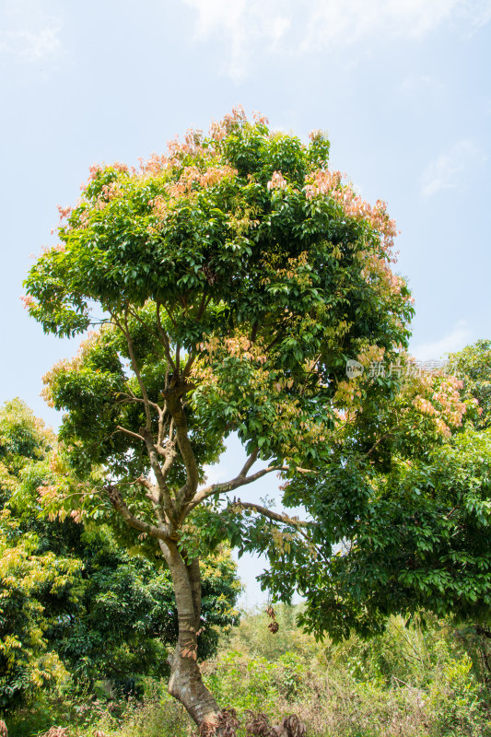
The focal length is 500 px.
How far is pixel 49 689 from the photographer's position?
34.2 ft

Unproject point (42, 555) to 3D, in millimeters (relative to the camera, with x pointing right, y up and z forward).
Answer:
(-4939, -4569, 12289)

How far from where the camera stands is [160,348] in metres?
9.52

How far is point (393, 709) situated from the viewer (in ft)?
26.4

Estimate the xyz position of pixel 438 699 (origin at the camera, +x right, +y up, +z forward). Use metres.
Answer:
(3.15, -5.42, 8.26)

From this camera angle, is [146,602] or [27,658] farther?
[146,602]

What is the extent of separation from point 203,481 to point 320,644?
11995mm

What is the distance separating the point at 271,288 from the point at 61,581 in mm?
8608

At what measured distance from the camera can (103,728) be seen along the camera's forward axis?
9758mm

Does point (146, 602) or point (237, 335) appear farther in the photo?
point (146, 602)

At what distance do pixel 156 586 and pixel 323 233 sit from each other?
1137 cm

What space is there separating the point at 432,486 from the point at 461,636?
9227mm

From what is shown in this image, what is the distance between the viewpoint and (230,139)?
7188 millimetres

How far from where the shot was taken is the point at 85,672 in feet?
41.5

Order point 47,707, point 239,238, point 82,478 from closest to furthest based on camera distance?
point 239,238 < point 82,478 < point 47,707

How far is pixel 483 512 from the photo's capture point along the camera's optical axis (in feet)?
19.7

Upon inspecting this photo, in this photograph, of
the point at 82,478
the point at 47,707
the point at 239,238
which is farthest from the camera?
the point at 47,707

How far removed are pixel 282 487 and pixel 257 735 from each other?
129 inches

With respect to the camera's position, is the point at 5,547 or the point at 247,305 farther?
the point at 5,547

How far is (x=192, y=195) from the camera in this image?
636 centimetres

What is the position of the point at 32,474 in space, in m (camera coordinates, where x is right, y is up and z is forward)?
(-5.31, -2.65, 12.57)

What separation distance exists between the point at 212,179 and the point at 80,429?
5199mm

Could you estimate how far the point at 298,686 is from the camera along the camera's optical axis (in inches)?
399
